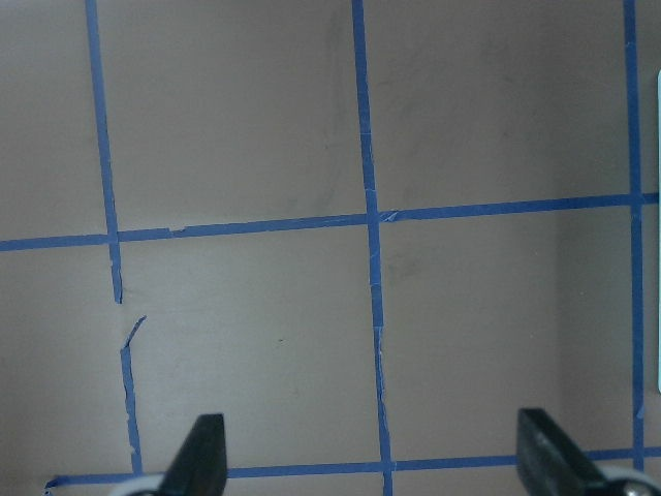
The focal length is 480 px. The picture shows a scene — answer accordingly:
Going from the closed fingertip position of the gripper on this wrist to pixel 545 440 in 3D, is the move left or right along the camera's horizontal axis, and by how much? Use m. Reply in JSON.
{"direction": "right", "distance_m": 0.044}

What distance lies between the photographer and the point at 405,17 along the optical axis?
42.6cm

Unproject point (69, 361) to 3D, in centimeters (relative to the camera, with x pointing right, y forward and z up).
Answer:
(-25.9, 47.3, -11.2)

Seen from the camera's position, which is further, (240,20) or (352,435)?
(352,435)

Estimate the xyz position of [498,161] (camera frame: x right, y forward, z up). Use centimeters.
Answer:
(15.0, 43.5, 7.8)

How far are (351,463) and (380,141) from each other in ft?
1.021

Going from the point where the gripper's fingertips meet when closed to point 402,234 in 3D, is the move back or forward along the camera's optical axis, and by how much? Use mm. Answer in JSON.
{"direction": "forward", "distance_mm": 285}

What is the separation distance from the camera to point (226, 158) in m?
0.446

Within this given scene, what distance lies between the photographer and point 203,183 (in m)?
0.449

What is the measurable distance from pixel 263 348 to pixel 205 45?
286 mm

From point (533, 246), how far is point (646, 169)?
0.119 meters

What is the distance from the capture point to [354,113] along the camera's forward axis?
436 mm

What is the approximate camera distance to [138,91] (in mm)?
443

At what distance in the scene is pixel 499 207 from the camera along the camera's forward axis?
0.439 meters

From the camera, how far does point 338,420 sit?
0.466 metres

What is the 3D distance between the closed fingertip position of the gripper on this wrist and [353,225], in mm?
297

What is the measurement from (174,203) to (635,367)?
1.507 feet

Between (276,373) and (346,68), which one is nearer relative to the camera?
(346,68)

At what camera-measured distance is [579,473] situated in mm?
110

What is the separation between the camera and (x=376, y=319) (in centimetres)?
45.5

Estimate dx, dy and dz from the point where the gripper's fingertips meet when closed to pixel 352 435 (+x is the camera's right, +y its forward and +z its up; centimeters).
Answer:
(0.8, 30.7, -12.5)

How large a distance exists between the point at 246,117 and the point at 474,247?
242 mm

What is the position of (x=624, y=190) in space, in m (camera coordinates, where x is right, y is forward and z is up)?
(0.263, 0.432, 0.052)

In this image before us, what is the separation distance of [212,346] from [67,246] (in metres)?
0.169
